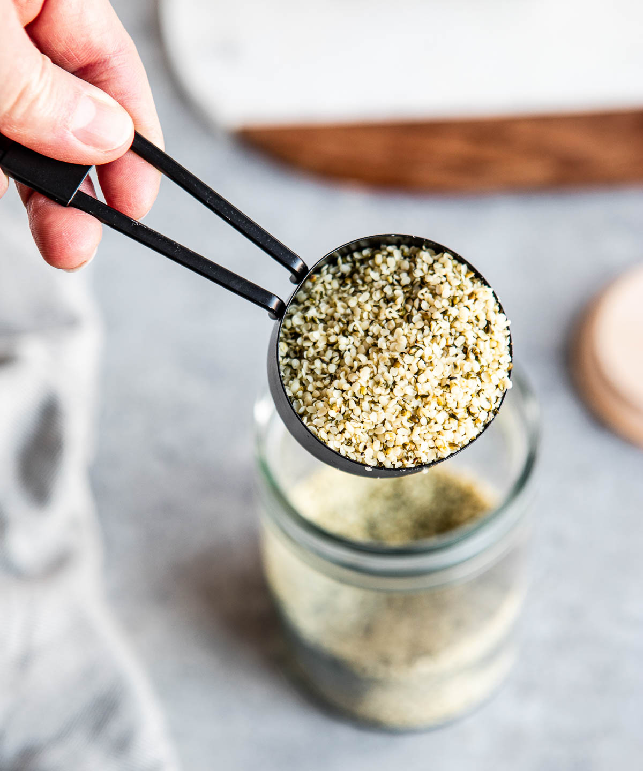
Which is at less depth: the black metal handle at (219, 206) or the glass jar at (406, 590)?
The black metal handle.

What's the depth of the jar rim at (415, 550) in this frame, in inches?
14.5 in.

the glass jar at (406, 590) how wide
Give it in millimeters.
102 mm.

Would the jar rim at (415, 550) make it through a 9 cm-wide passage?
Yes.

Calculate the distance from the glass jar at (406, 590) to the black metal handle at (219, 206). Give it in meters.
0.136 m.

